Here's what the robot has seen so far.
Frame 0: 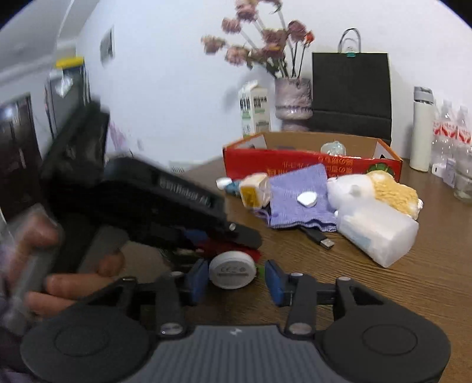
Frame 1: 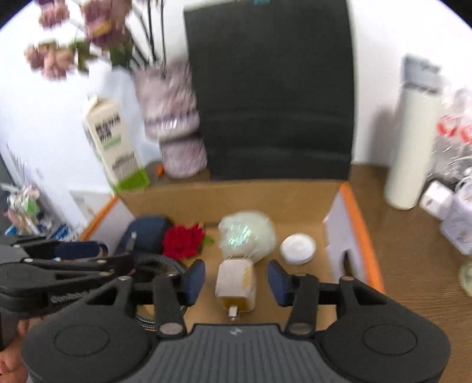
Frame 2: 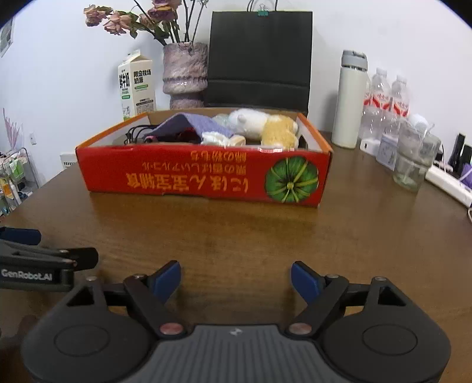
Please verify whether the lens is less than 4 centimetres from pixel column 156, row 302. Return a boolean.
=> False
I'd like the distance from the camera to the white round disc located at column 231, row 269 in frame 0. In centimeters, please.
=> Approximately 15.8 centimetres
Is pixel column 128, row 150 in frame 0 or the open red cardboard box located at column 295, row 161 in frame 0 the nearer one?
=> The open red cardboard box located at column 295, row 161 in frame 0
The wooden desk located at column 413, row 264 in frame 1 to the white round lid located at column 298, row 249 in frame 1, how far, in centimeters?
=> Approximately 15.9 centimetres
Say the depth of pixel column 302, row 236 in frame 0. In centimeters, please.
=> Approximately 25.2 centimetres
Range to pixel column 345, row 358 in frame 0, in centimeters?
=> Approximately 4.1 centimetres
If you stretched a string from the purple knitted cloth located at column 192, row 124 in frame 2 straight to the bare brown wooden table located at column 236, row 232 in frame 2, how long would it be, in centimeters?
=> Approximately 16.4 centimetres
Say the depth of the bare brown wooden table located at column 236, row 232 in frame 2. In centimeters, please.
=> Approximately 21.2 centimetres
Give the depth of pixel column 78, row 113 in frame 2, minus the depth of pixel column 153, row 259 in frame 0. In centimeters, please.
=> 49.4 centimetres
